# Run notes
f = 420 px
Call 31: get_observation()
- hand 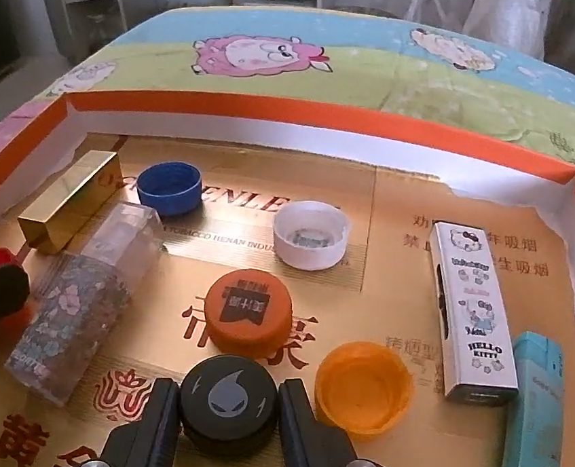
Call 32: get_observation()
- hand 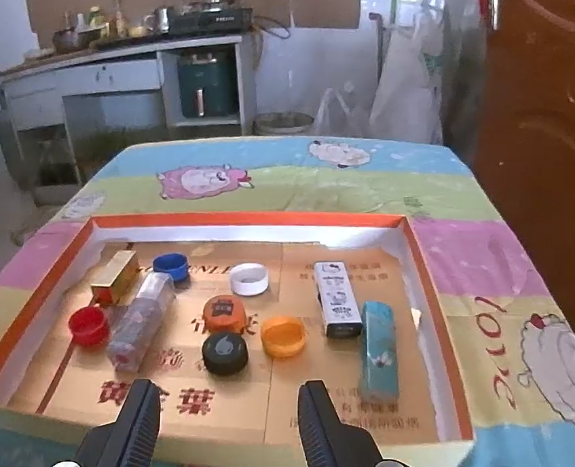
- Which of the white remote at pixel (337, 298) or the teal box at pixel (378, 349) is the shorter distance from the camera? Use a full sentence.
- In the comparison between the white remote at pixel (337, 298) and the teal box at pixel (378, 349), the closer to the camera is the teal box.
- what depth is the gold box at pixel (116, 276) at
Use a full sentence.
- The estimated depth of the gold box at pixel (116, 276) from the camera is 12.2 inches.
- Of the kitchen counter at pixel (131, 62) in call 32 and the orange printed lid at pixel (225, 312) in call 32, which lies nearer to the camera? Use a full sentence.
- Comparing how far the kitchen counter at pixel (131, 62) in call 32 and the orange printed lid at pixel (225, 312) in call 32 are from the camera, the nearer is the orange printed lid.
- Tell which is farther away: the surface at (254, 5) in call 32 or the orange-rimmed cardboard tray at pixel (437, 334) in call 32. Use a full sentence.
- Between the orange-rimmed cardboard tray at pixel (437, 334) in call 32 and the surface at (254, 5) in call 32, the one that lies farther from the camera is the surface at (254, 5) in call 32.
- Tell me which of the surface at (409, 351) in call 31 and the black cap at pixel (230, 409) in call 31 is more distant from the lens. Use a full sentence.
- Of the pair the surface at (409, 351) in call 31 and the black cap at pixel (230, 409) in call 31, the one farther out is the surface at (409, 351) in call 31.
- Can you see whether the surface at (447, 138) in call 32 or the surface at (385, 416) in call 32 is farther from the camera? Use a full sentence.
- Between the surface at (447, 138) in call 32 and the surface at (385, 416) in call 32, the object deeper in the scene is the surface at (447, 138) in call 32.
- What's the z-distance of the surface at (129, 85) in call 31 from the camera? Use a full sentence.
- The distance from the camera to the surface at (129, 85) in call 31 is 11.9 inches.
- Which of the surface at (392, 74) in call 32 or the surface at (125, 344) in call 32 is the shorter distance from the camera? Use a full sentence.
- In the depth comparison of the surface at (392, 74) in call 32 and the surface at (125, 344) in call 32, the closer one is the surface at (125, 344) in call 32.
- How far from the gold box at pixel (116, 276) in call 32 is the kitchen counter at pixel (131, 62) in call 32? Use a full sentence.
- The real-world distance between the kitchen counter at pixel (131, 62) in call 32 and the gold box at pixel (116, 276) in call 32 is approximately 60.1 inches.
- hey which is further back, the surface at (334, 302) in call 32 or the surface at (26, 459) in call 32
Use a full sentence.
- Between the surface at (26, 459) in call 32 and the surface at (334, 302) in call 32, the one that lies farther from the camera is the surface at (334, 302) in call 32.
